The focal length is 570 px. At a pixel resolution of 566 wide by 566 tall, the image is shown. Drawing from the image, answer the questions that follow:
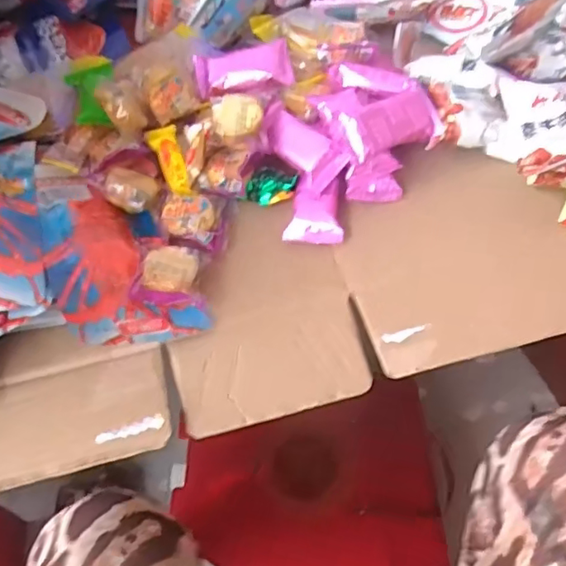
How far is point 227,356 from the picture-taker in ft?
1.36

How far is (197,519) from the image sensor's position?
72.1cm

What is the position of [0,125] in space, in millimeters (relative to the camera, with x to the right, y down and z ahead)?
(-240, -134, 491)

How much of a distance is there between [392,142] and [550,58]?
17.2 centimetres

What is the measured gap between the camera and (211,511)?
2.373 ft

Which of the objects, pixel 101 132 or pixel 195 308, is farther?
pixel 101 132

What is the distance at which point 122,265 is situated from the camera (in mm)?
428

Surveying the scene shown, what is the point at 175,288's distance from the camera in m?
0.41

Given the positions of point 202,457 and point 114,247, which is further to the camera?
point 202,457

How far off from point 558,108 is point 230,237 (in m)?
0.28

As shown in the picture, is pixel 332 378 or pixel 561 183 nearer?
pixel 332 378

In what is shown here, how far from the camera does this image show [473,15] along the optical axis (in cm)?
56.6

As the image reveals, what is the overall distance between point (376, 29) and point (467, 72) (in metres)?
0.13

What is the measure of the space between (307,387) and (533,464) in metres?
0.15

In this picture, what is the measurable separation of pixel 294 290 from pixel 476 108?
8.41 inches

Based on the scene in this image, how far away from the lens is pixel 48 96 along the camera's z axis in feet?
1.64

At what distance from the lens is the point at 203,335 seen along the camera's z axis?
41.6 cm

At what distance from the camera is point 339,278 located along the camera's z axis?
1.438 ft

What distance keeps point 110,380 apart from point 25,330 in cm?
6.7

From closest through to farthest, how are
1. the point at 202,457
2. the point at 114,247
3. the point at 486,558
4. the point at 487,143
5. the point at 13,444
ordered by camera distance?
the point at 486,558 < the point at 13,444 < the point at 114,247 < the point at 487,143 < the point at 202,457

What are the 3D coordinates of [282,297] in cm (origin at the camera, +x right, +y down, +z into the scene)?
(-0.1, 1.1, 43.3)

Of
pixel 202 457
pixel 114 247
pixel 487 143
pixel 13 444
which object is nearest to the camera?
pixel 13 444

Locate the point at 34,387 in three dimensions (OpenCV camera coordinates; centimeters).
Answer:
(-17.4, 7.3, 40.2)
